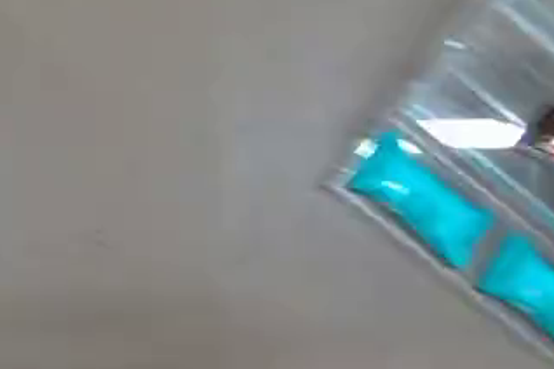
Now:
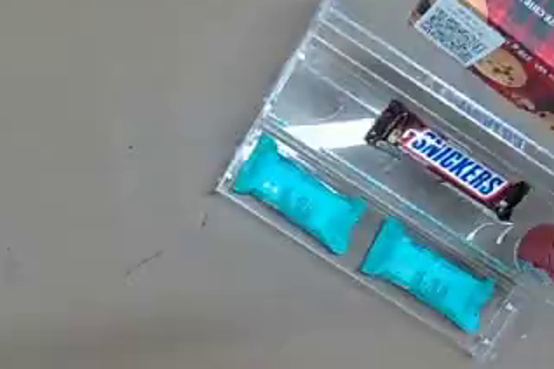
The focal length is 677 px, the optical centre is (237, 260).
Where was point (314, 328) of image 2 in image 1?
[419, 344]
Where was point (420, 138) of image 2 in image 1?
out of view
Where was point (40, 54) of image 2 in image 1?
[153, 17]
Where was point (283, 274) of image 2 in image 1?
[392, 283]
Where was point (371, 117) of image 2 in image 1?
[525, 121]
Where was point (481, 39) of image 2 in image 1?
out of view
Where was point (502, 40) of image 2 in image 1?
out of view
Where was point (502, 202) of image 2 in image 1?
out of view
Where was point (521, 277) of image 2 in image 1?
out of view
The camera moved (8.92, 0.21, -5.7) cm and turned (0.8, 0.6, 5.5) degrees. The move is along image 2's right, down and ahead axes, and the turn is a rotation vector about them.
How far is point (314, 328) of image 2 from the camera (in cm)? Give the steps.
In image 1: (419, 344)
Lens distortion: small
Without the rotation = (419, 344) rotated by (-0.8, -0.6, -5.5) degrees = (419, 336)
Disparity in x = 419 − 314 = 105 px
Pixels from centre = 419 − 237 = 182 px
Depth = (focal length × move right − pixels from centre × move ahead) / disparity = (677 × 8.92 − 182 × (-5.7)) / 105 = (6038.84 − (-1037.4)) / 105 = 7076.24 / 105 = 67.4 cm
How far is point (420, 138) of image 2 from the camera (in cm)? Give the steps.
In image 1: out of view, so can't triangulate
Estimated depth ≈ 56.0 cm
